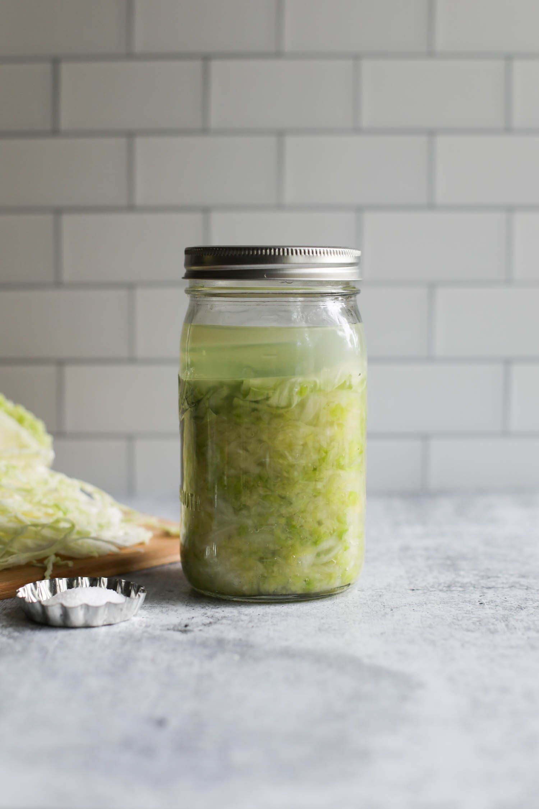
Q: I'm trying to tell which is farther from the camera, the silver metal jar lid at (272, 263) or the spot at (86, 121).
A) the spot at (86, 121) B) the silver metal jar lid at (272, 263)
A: A
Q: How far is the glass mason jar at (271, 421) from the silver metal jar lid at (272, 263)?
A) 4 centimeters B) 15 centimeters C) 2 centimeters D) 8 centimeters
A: D
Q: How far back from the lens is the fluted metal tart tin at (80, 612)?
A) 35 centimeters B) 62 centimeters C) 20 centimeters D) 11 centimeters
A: B
